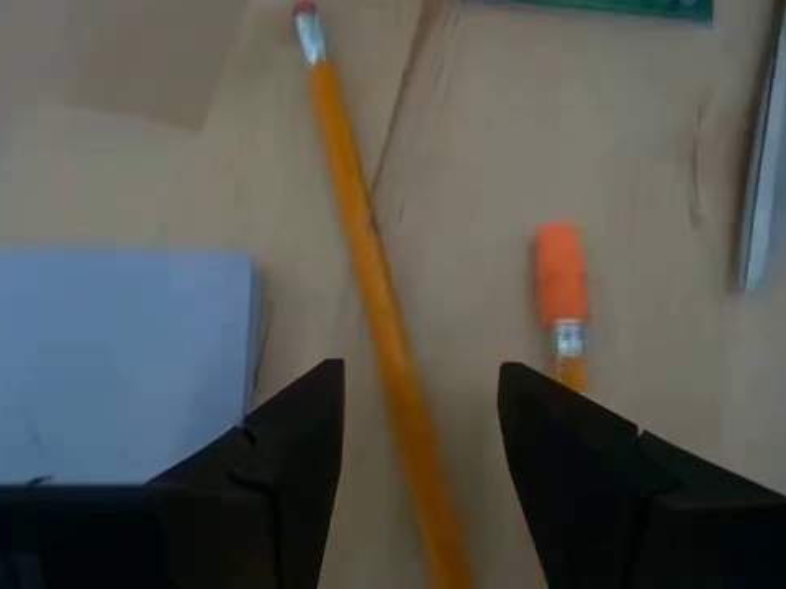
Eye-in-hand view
[request] Give me the range from the camera to the orange pencil at pixel (365, 287). Answer in inches. A rough figure will do. Answer "absent" if you can't see it.
[reply] approximately 5 inches
